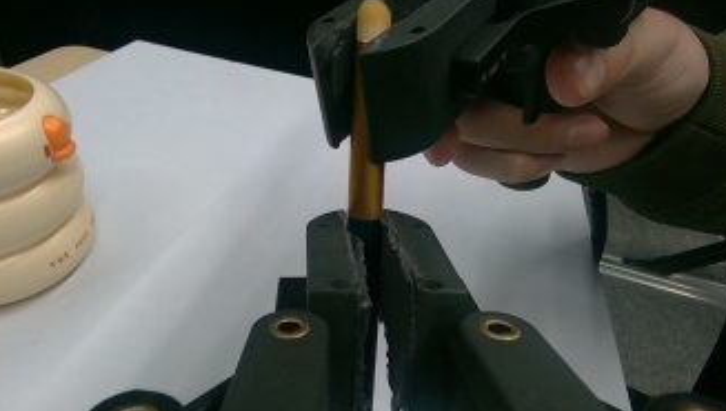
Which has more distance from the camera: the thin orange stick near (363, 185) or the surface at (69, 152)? the surface at (69, 152)
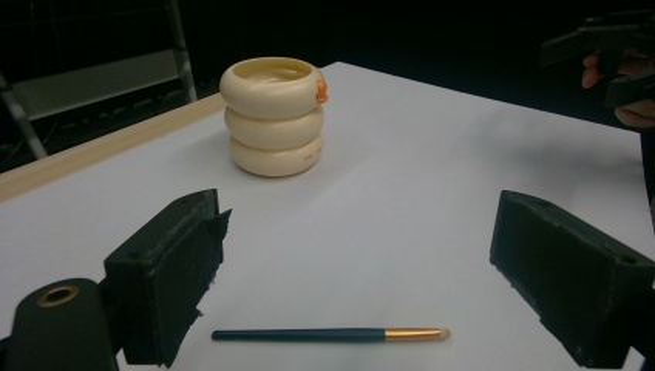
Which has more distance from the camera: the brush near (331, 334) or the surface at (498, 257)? the brush near (331, 334)
